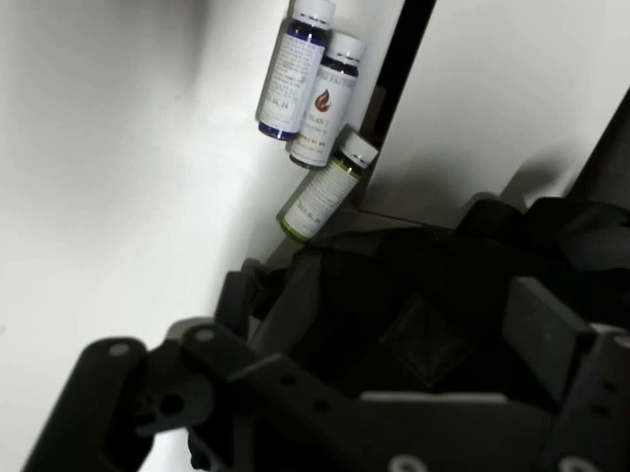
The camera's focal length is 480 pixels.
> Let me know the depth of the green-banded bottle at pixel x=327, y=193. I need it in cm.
30.5 centimetres
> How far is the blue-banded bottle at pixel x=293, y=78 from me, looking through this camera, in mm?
268 millimetres
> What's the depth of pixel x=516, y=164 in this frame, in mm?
348 millimetres
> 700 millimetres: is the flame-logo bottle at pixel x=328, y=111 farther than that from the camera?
No
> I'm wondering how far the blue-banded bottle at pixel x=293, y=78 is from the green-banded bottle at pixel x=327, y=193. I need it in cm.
7.4 centimetres
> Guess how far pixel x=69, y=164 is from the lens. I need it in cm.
28.7 centimetres
